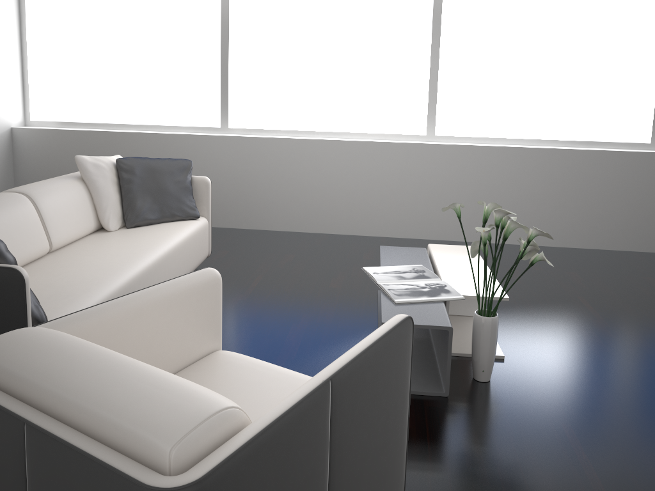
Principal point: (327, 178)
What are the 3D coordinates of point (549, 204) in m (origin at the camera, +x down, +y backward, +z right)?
(0.24, -4.93, 1.94)

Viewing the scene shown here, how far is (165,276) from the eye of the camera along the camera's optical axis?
3.20 meters

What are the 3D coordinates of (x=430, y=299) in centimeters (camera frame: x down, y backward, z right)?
(57, -264, 48)

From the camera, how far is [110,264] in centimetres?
284

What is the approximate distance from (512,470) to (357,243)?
119 inches

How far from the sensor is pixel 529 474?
191cm

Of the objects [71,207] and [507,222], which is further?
[71,207]

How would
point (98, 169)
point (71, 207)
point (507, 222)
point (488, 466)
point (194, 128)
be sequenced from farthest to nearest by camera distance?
1. point (194, 128)
2. point (98, 169)
3. point (71, 207)
4. point (507, 222)
5. point (488, 466)

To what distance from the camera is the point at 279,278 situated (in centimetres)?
389

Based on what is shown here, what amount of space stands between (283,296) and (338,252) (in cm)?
111

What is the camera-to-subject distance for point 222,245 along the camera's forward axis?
15.4 feet

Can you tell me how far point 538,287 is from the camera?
3.86m

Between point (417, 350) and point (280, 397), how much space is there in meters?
1.32

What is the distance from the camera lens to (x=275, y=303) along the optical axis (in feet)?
11.2

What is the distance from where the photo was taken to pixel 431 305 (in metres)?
2.59

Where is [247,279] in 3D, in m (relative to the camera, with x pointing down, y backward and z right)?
(0.70, -3.85, -0.54)

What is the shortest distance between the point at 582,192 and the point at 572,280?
3.75 ft

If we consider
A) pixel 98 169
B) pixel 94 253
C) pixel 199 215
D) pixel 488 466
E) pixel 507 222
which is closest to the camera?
pixel 488 466

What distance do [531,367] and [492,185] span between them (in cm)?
247

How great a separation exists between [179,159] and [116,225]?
2.22 feet

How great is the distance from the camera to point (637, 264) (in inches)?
176

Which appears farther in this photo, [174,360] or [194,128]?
[194,128]

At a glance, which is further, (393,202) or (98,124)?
(98,124)
